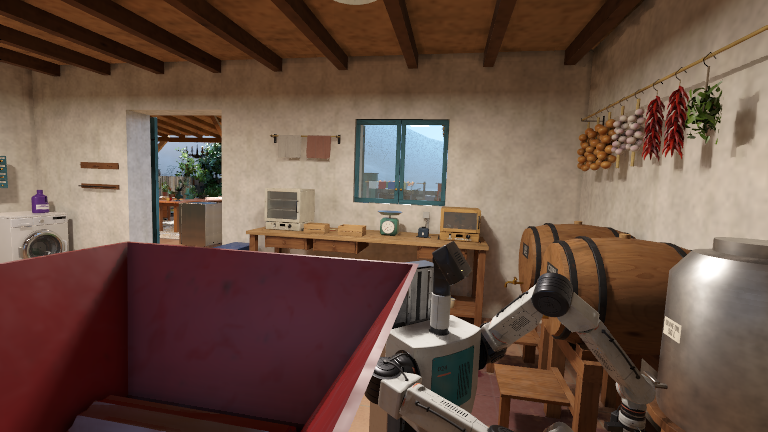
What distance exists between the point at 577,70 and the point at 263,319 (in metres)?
3.917

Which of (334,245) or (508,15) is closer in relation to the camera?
(508,15)

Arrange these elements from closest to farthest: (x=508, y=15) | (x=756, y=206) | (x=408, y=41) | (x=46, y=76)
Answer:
(x=756, y=206) < (x=508, y=15) < (x=408, y=41) < (x=46, y=76)

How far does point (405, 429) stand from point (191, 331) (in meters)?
1.217

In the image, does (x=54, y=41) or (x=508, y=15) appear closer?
(x=508, y=15)

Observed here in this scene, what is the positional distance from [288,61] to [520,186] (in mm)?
2819

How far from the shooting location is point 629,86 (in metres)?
2.620

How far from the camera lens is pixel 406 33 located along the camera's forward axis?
9.274 ft

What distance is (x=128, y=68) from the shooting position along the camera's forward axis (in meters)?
4.298

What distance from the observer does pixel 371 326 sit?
0.338 m

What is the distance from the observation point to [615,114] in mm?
2825

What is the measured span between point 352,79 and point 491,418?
3.298 metres

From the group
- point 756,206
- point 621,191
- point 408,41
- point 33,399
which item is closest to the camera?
point 33,399

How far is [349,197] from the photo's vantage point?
3.920 metres

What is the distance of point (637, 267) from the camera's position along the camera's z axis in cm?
160.4

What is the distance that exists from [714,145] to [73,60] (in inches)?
222.22

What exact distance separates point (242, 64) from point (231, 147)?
0.938 m

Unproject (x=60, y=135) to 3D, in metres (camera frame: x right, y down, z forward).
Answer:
(-4.140, -1.030, 4.562)

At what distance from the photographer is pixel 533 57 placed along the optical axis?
3461 mm

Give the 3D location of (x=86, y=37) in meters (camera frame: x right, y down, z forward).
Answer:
(-2.765, -1.659, 3.313)

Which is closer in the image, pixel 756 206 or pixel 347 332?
pixel 347 332

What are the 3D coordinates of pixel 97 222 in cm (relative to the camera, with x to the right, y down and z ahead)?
(-367.0, 8.3, 456.7)

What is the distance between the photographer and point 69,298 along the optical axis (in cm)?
33.8
